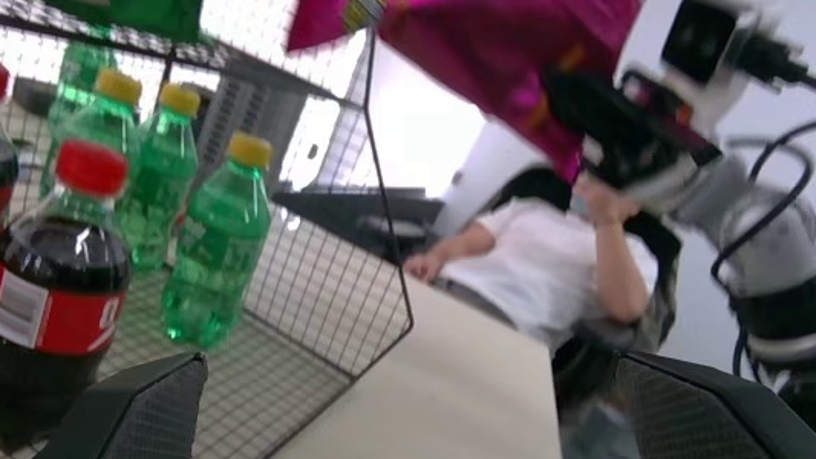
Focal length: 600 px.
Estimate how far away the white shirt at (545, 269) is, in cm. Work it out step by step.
Physical span: about 33.3 cm
Edge pixels: (490, 232), (604, 309)
Apparent span = sqrt((604 - 490)^2 + (309 - 232)^2) = 138 px
Distance from the camera = focal length * physical span / apparent span = 600 * 33.3 / 138 = 144.8 cm
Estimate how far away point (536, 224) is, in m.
1.459
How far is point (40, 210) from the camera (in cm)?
26.3
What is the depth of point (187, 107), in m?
0.443
